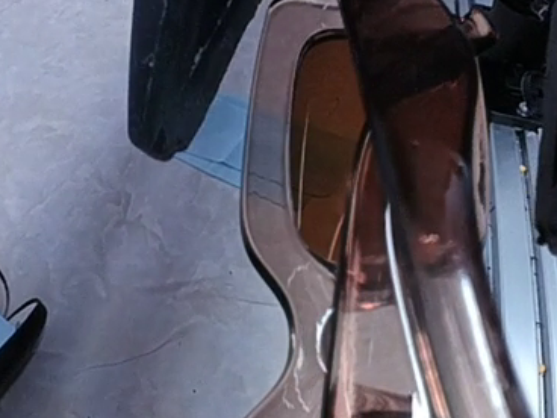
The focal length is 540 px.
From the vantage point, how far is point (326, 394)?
0.076 m

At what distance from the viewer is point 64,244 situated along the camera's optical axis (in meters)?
0.317

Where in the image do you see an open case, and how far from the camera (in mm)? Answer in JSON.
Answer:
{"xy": [3, 355], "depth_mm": 217}

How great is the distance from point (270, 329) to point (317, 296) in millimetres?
203

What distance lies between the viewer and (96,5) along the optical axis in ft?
1.713

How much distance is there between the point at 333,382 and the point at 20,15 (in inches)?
23.00

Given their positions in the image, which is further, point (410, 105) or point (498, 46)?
point (498, 46)

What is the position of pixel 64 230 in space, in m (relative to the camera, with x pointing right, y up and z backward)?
(-0.137, -0.011, -0.324)

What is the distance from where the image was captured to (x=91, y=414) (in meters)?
0.247

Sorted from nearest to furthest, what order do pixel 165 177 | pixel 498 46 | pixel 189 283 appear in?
pixel 189 283 < pixel 165 177 < pixel 498 46

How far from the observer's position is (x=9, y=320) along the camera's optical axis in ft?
0.902

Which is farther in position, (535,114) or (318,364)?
(535,114)

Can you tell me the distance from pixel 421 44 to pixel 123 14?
0.475m

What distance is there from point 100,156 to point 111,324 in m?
0.137

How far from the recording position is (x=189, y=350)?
0.888 feet

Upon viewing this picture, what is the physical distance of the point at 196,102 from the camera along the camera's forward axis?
0.310 feet

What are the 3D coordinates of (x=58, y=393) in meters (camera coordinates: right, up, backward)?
(-0.118, -0.092, -0.253)

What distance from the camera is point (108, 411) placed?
0.248 metres
